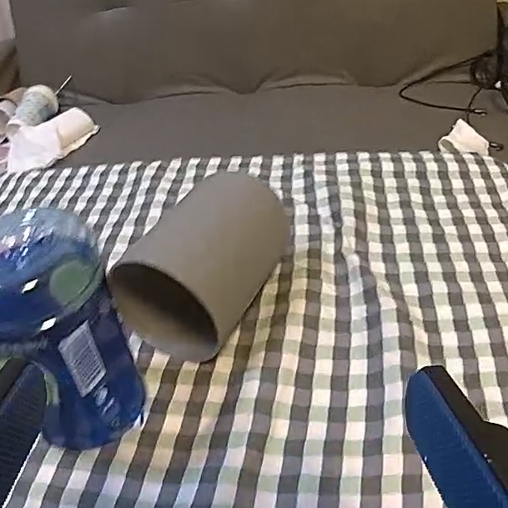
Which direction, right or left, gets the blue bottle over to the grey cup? right
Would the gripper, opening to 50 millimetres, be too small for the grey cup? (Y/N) Y
